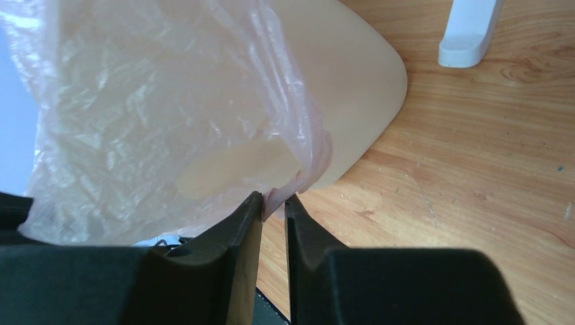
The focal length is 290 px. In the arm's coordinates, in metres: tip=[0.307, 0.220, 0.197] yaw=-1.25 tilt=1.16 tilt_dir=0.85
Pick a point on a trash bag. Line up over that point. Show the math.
Trash bag: pixel (121, 155)
Where the gripper would land: (426, 188)
Gap right in the image ~ -0.054 m
Gap up in the image ~ 0.022 m
Image right, in the arm's axes = (cos(yaw), sin(yaw)) = (cos(-1.25), sin(-1.25)) = (0.315, -0.949)
Image up, in the arm's axes = (-sin(yaw), cos(yaw)) = (0.949, 0.315)
Move = gap right * image right + gap up * image up = -0.054 * (0.315, -0.949) + 0.022 * (0.949, 0.315) = (0.004, 0.058) m
New position = tip + move = (0.307, 0.220) + (0.004, 0.058) = (0.311, 0.278) m
Distance to move = sqrt(0.004**2 + 0.058**2) = 0.058 m
Lined up before the move (within 0.02 m)? 0.058 >= 0.02, so no
